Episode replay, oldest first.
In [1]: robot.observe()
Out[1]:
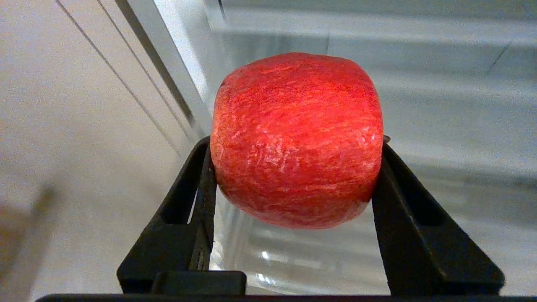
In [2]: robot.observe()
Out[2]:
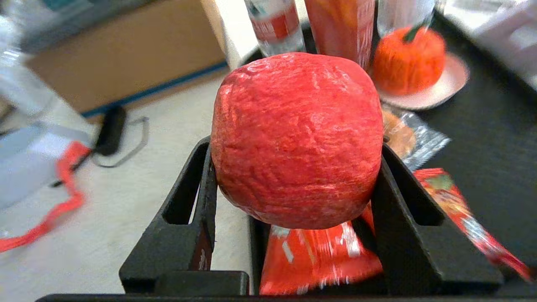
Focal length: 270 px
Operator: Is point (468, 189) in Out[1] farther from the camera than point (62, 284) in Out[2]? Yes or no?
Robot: Yes.
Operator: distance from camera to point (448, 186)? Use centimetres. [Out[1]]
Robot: 40.7
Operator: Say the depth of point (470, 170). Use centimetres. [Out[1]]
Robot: 39.0
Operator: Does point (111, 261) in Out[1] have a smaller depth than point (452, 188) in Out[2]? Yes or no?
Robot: No.
